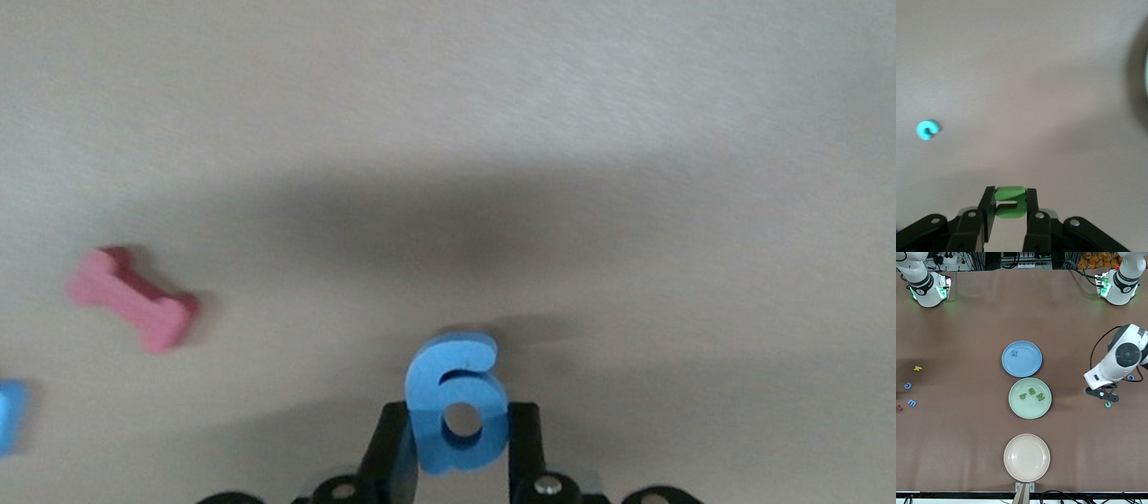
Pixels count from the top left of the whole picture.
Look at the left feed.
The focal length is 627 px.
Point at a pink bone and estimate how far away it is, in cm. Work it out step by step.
Location: (133, 296)
Edge pixels: (83, 262), (186, 334)
Span in the image = √((186 - 83)² + (334 - 262)²) = 126 px
Real span ≈ 3.3 cm
Depth = focal length · real span / span in the image = 627 · 3.3 / 126 = 16.4 cm
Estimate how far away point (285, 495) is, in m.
0.176
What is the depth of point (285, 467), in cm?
17.5
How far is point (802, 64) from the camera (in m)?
0.160
